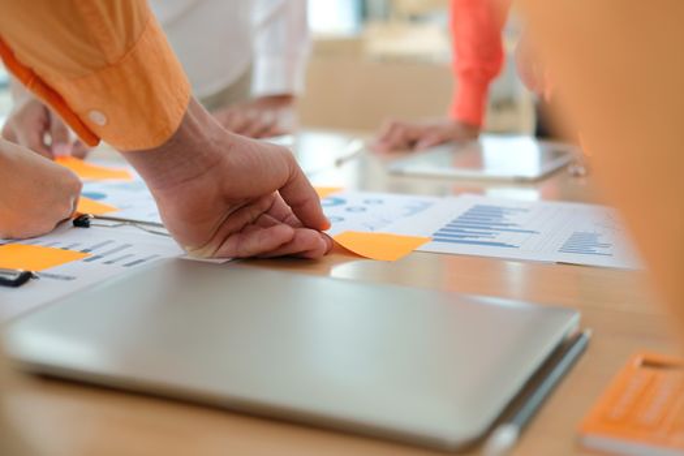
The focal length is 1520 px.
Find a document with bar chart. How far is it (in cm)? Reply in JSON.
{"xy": [523, 232], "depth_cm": 133.8}
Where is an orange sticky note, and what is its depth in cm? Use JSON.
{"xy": [379, 244], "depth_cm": 129.3}
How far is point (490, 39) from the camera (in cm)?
204.7
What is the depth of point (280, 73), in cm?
221.0
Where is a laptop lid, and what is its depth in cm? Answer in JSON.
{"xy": [300, 345], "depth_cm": 96.6}
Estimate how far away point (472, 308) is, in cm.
102.9
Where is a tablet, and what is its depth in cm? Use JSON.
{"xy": [490, 159], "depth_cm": 178.7}
